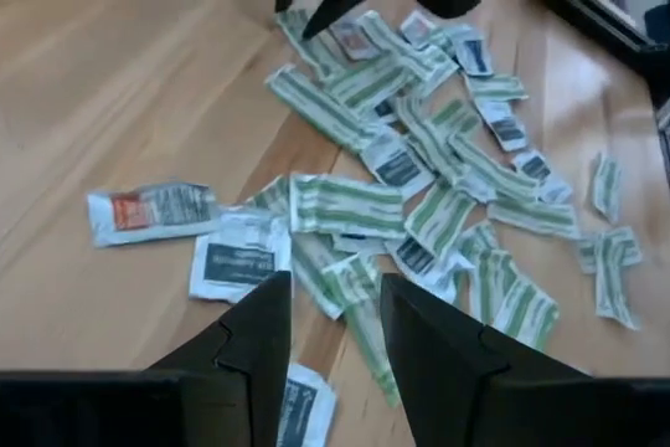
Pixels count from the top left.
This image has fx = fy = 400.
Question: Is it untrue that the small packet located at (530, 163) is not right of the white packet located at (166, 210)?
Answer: Yes.

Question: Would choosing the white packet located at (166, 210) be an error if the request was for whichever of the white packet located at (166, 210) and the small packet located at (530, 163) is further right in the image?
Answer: Yes.

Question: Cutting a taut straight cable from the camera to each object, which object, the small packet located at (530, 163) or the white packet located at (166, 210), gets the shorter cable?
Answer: The white packet.

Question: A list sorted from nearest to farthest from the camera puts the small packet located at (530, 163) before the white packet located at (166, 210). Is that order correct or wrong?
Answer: Wrong.

